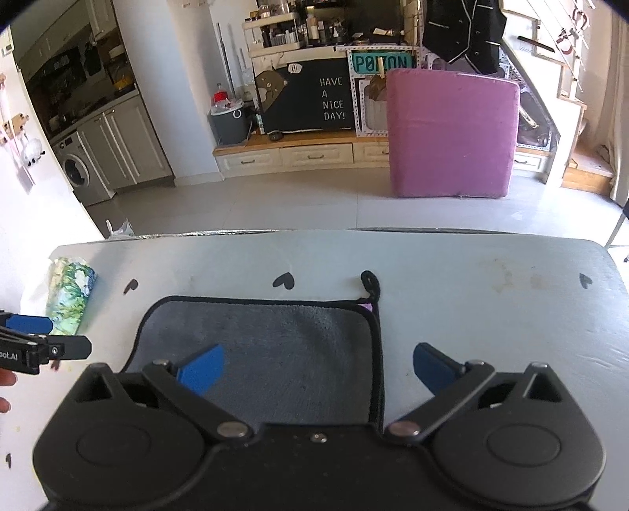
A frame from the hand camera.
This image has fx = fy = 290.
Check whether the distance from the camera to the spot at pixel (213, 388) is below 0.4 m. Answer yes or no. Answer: Yes
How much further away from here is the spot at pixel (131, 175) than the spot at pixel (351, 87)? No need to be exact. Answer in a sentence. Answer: It's 0.7 m farther away.
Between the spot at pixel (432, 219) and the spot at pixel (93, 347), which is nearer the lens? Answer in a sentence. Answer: Pretty sure it's the spot at pixel (93, 347).
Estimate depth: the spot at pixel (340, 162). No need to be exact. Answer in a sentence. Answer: That's 1.9 m.
